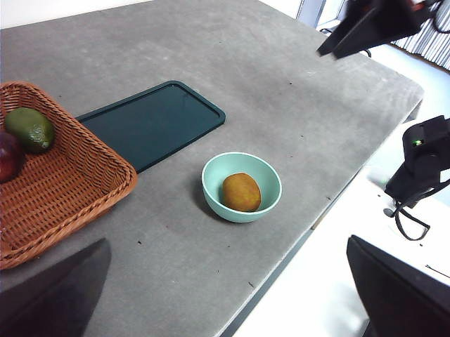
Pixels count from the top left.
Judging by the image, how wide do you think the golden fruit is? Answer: ~2.2 in
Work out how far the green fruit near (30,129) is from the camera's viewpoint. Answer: ~17.7 in
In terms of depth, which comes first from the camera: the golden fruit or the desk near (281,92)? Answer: the golden fruit
